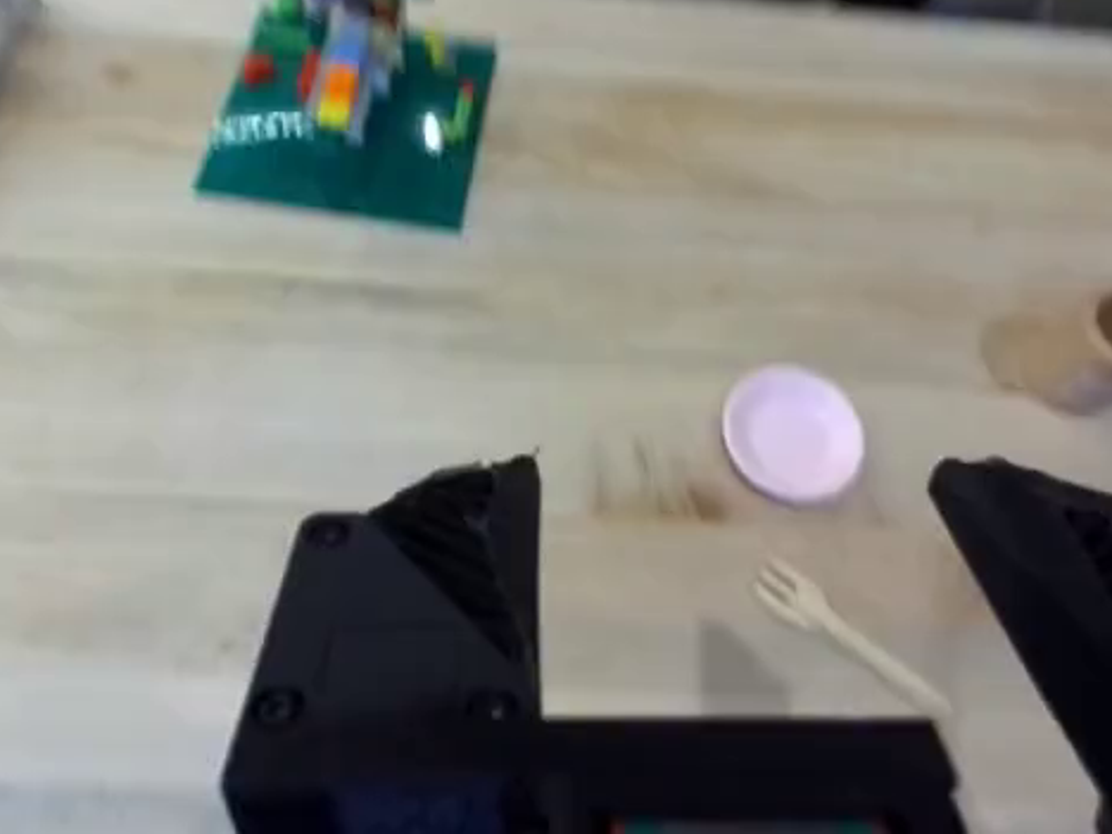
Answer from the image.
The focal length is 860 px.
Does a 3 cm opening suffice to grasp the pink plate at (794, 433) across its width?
no
